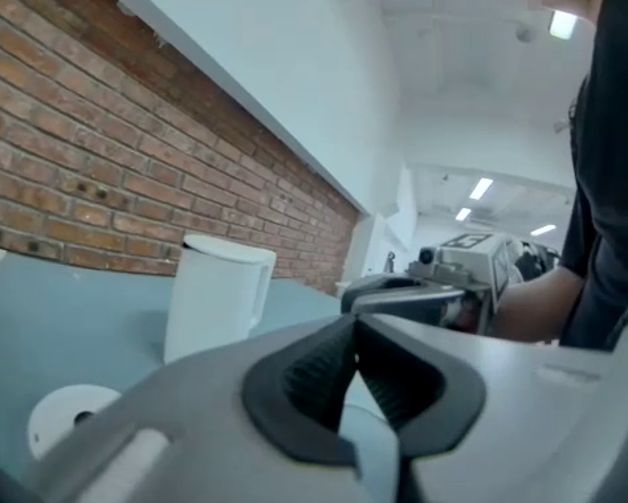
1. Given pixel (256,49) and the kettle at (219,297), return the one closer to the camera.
I'd say the kettle at (219,297).
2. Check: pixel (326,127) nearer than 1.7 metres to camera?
Yes.
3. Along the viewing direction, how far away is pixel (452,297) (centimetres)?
I'd say 13 centimetres.
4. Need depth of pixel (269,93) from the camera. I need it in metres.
0.58 metres from the camera.
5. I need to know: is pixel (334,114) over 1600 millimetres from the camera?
No.
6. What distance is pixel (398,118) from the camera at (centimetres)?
Pixel (398,118) sits about 186 centimetres away.
